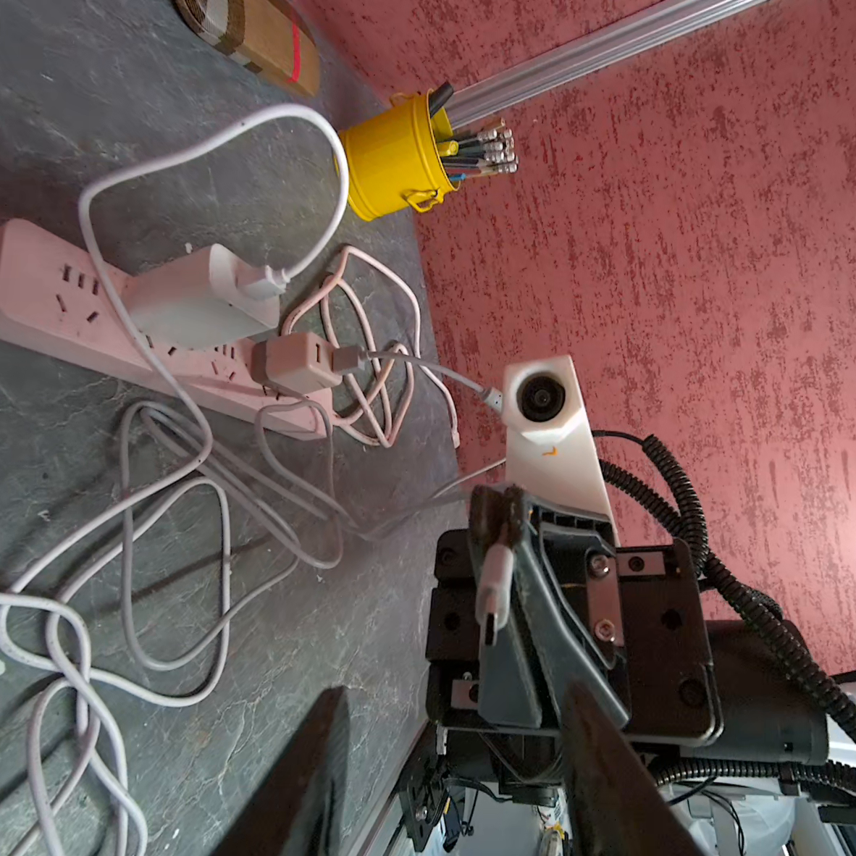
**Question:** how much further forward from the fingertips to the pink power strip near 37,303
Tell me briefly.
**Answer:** Roughly 14.5 cm ahead of the tips.

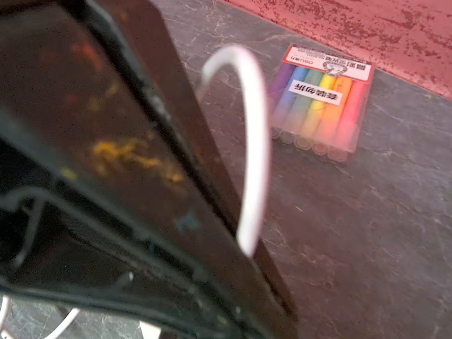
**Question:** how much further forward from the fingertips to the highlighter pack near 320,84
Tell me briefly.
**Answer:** Roughly 24.2 cm ahead of the tips.

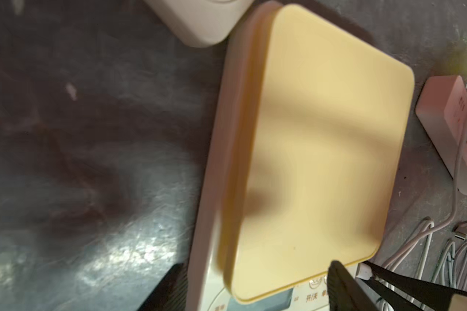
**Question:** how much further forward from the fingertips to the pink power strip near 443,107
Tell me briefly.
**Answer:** Roughly 14.8 cm ahead of the tips.

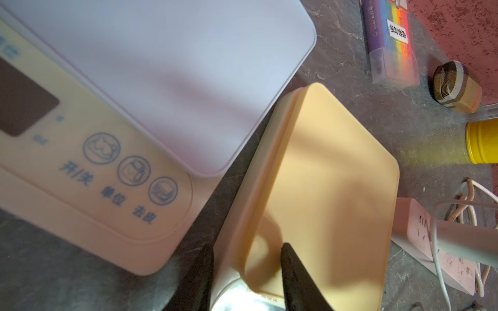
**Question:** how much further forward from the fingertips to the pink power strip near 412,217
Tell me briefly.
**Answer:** Roughly 7.5 cm ahead of the tips.

